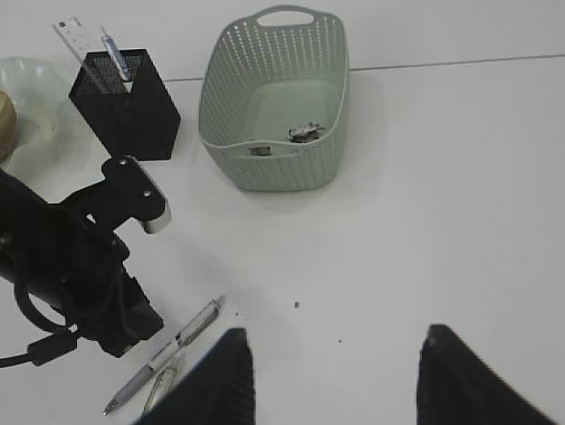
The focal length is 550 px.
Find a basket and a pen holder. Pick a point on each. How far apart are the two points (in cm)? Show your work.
Basket: pixel (276, 79), depth: about 71.6 cm
Pen holder: pixel (135, 122), depth: about 61.7 cm
Difference across the image: about 16.4 cm
Depth difference = 71.6 - 61.7 = 9.9 cm
Total distance = sqrt(difference across the image^2 + depth difference^2) = sqrt(16.4^2 + 9.9^2) = 19.2 cm
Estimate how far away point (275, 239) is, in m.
0.589
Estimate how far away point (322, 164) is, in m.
0.579
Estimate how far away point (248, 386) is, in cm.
11.1
